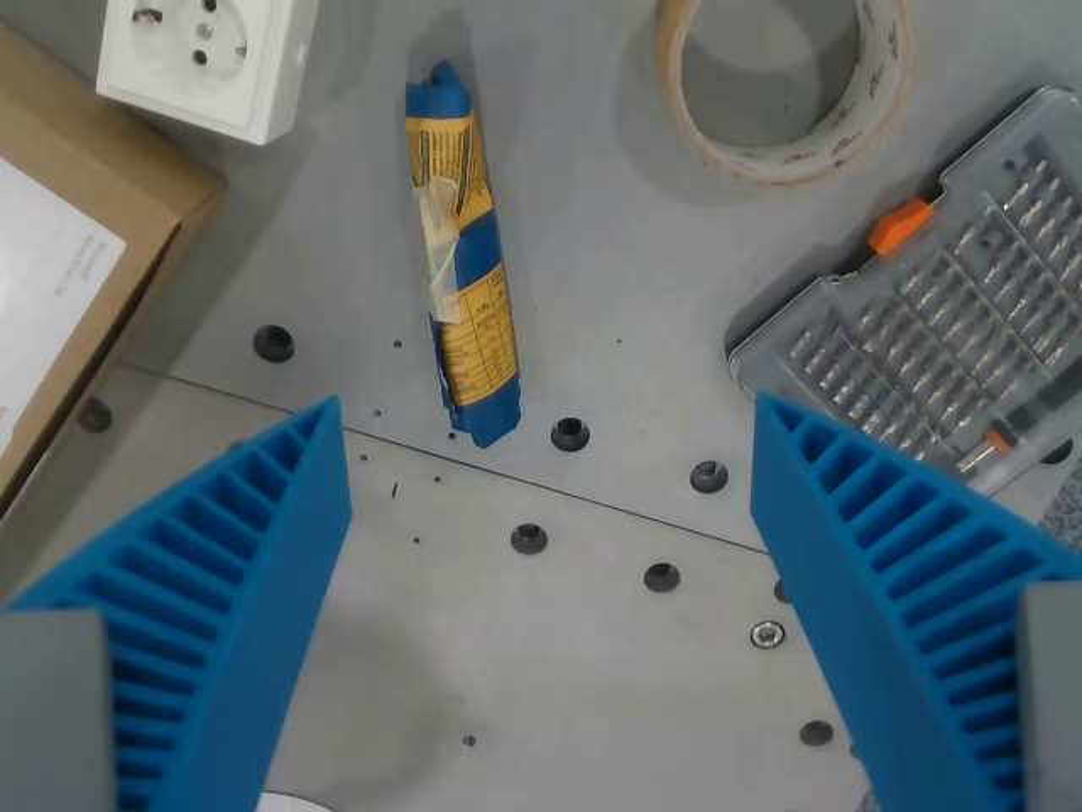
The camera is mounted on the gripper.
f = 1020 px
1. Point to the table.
(594, 288)
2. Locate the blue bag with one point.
(459, 256)
